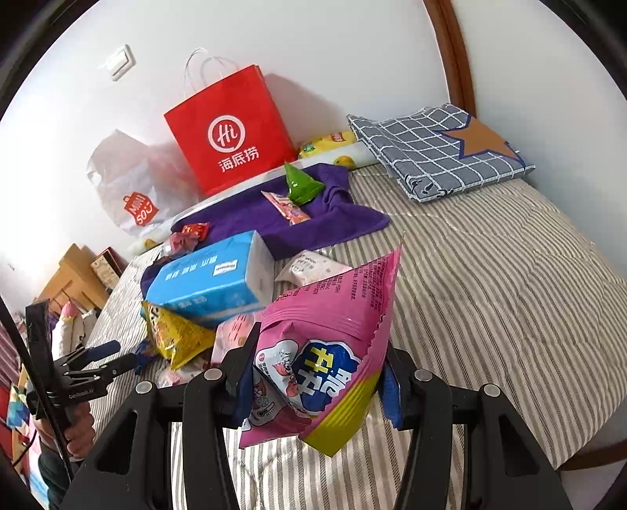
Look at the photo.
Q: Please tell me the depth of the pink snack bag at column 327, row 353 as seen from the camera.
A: 3.3 in
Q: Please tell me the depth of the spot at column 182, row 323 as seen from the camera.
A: 8.1 in
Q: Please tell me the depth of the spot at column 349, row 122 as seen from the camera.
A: 17.0 in
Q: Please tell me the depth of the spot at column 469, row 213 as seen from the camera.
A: 10.1 in
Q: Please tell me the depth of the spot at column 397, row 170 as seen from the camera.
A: 12.5 in
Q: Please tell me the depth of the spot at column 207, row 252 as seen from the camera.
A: 9.9 in
